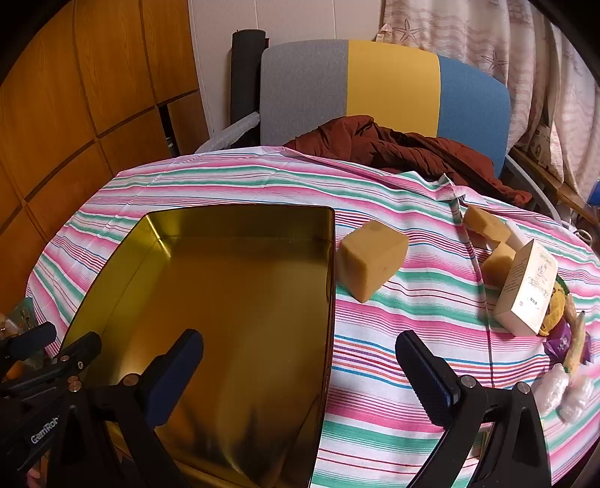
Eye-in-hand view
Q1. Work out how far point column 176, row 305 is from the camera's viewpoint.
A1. Approximately 23.4 centimetres.

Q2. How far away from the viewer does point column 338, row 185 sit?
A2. Approximately 36.4 centimetres.

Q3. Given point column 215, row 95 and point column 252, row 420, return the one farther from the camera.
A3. Point column 215, row 95.

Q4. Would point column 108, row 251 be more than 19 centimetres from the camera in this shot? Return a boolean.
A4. True

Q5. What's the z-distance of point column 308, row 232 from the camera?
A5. Approximately 27.1 centimetres.

